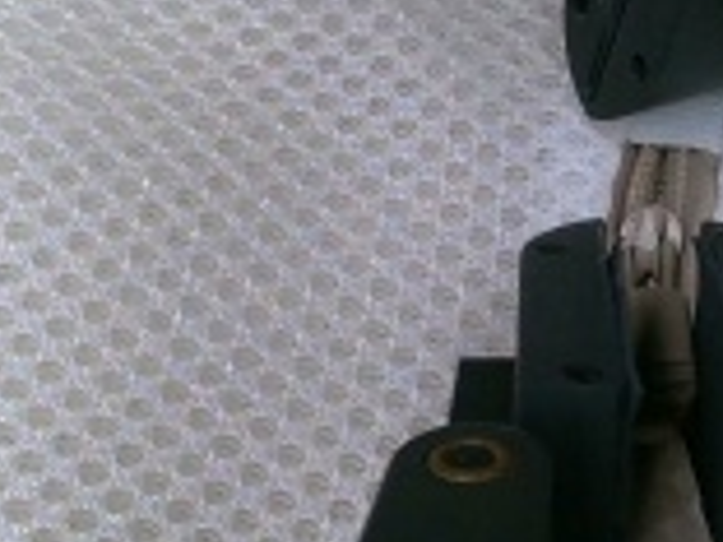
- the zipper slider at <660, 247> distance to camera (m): 0.10
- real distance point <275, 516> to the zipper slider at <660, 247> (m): 0.05
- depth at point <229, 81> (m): 0.13
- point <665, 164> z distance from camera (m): 0.12
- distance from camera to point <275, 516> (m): 0.12
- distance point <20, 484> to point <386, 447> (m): 0.04
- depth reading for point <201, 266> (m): 0.13
